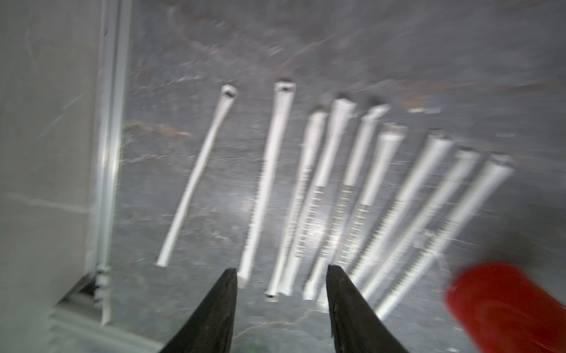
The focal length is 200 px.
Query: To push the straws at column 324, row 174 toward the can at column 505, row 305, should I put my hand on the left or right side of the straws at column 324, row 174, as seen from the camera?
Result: Left
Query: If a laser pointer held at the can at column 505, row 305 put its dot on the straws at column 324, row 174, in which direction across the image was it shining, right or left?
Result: Left
